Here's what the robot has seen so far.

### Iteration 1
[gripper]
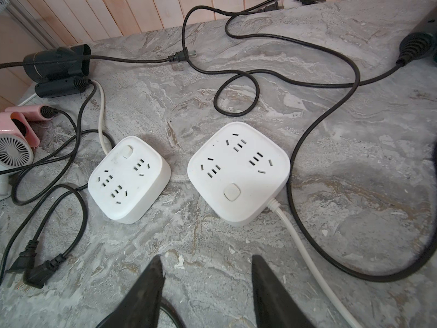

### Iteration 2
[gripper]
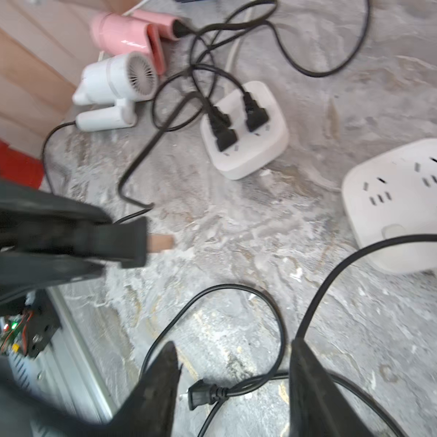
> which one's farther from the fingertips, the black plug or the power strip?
power strip
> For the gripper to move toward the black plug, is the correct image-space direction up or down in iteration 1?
down
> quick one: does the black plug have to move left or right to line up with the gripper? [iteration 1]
right
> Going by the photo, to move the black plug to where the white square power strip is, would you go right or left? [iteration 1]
right
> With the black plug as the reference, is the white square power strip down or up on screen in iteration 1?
up
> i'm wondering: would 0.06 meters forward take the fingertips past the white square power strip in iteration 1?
No
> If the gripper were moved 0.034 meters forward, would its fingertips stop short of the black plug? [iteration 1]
Yes
